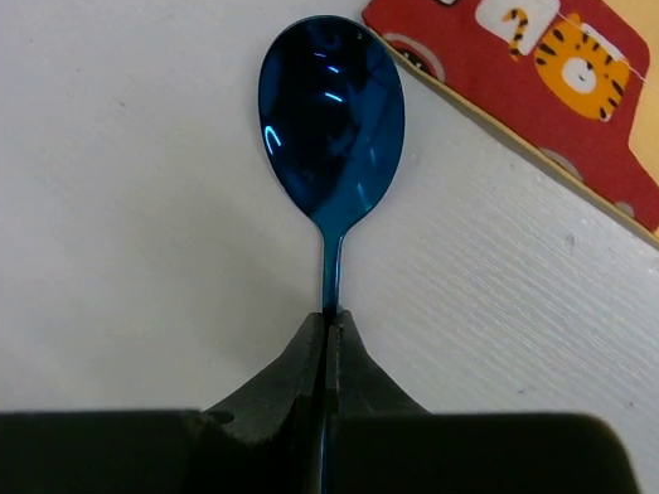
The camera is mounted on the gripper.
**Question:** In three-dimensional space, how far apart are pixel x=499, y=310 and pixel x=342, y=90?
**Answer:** Best guess: 76 millimeters.

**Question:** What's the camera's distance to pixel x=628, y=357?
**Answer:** That's 137 millimeters.

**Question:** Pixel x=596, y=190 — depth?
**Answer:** 132 millimeters from the camera.

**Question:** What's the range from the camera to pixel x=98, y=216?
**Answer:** Pixel x=98, y=216 sits about 162 millimeters away.

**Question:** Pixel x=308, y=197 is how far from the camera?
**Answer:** Depth: 141 millimeters.

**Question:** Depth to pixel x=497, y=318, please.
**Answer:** It's about 142 millimeters away.

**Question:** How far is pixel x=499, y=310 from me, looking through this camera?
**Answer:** Roughly 142 millimeters.

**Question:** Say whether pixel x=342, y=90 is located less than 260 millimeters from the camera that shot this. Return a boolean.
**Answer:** true

